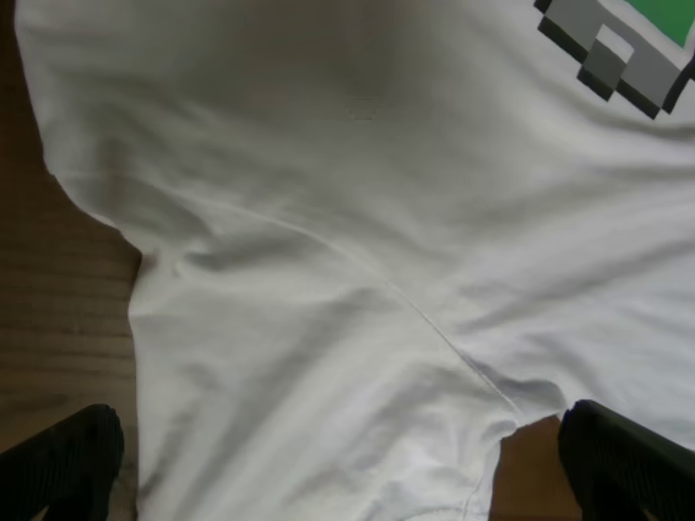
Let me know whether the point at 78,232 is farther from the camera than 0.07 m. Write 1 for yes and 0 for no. 1
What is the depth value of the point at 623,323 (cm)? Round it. ~22 cm.
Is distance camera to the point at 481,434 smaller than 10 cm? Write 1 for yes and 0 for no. 0
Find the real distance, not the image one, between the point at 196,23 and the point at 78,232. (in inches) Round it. ~3 in.
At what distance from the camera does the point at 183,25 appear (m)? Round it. ~0.16 m.
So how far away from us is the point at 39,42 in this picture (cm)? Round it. ~15 cm.
